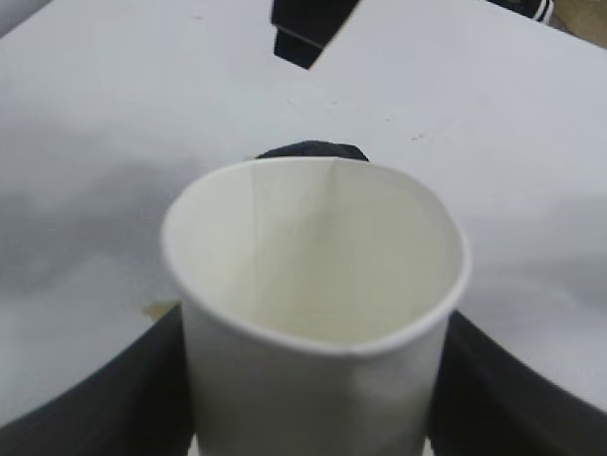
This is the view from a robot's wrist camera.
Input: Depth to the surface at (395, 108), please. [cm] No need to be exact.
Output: About 46 cm
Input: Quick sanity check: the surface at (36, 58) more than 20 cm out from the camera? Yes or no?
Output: Yes
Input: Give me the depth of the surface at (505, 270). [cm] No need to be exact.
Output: About 39 cm
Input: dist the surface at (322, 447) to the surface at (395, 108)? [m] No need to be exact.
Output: About 0.41 m
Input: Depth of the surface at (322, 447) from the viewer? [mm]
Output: About 83 mm
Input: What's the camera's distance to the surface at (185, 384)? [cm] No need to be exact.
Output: About 10 cm
